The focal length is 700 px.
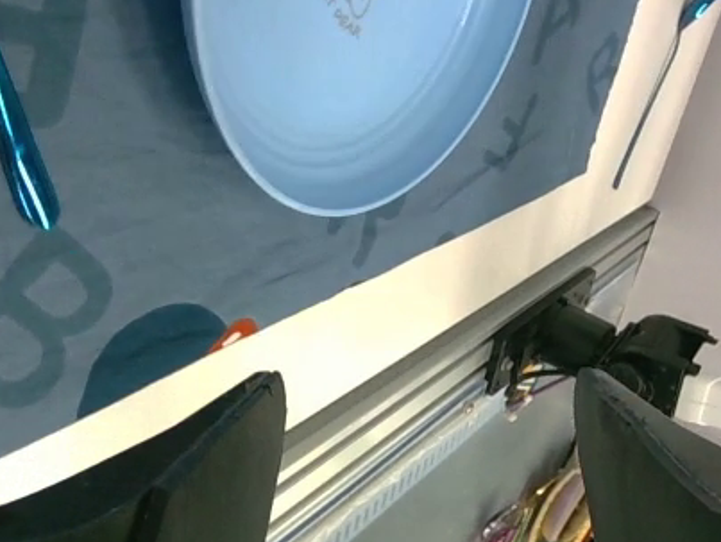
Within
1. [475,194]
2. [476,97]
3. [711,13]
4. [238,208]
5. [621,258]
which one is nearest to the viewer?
[238,208]

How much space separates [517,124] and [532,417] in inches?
17.71

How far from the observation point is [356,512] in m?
0.51

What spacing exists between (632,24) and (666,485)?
0.52m

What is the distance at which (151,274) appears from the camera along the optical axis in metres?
0.27

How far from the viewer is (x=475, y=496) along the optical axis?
2.465 feet

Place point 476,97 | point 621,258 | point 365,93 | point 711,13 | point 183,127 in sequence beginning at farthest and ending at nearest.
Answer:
point 621,258 → point 711,13 → point 476,97 → point 365,93 → point 183,127

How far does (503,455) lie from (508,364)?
0.629 feet

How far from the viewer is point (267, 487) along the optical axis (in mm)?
136

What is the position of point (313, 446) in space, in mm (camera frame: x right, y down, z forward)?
(-28, 107, 429)

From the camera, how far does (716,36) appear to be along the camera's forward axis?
2.529 ft

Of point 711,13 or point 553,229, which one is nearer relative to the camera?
point 553,229

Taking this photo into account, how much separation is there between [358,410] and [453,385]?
134mm

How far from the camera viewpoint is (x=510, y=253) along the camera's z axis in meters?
0.55

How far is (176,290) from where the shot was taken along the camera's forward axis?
280 millimetres

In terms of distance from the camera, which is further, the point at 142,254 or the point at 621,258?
the point at 621,258

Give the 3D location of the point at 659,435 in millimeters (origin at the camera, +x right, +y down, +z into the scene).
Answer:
(44, 24, 98)

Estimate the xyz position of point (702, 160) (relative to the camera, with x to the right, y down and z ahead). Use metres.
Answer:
(0.419, -0.136, 0.825)

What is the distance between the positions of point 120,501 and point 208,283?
0.21m

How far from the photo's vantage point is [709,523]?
0.236 ft

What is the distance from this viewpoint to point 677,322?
23.98 inches

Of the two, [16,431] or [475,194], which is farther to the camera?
[475,194]

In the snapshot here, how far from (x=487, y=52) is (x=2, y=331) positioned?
0.24m
